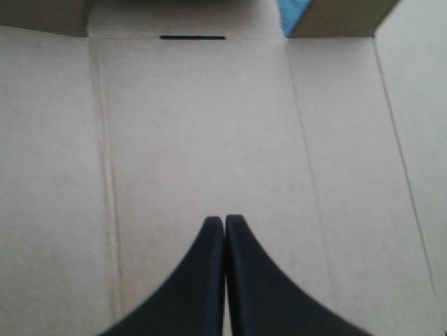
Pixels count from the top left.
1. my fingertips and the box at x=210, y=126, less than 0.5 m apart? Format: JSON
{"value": true}
